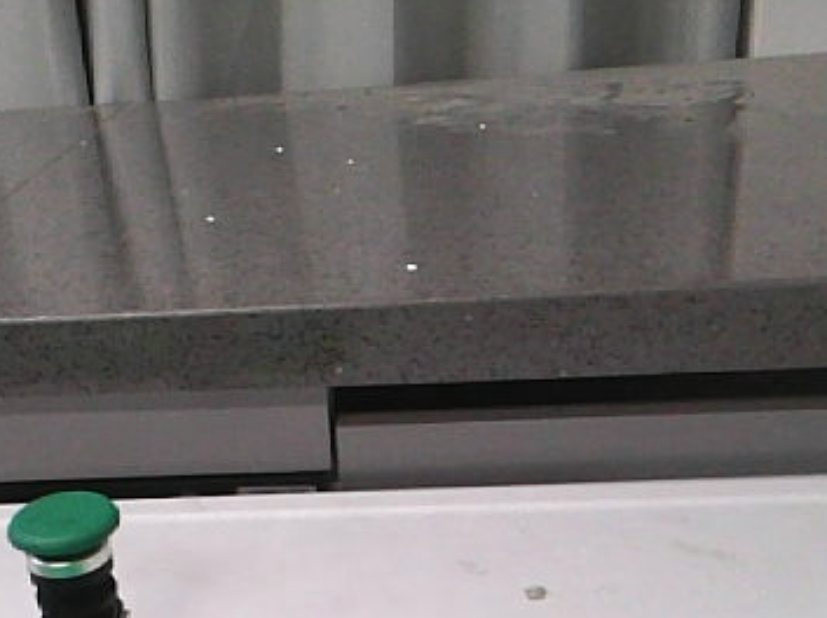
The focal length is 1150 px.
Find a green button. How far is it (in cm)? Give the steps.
Location: (64, 525)
Endpoints: (10, 525), (115, 525)
Apparent size = 115 - 10 = 105 px
True size ≈ 3.6 cm
Depth = focal length · true size / apparent size = 1150 · 3.6 / 105 = 39.4 cm
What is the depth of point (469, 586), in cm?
47.7
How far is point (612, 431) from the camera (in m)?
0.542
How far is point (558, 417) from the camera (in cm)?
54.0
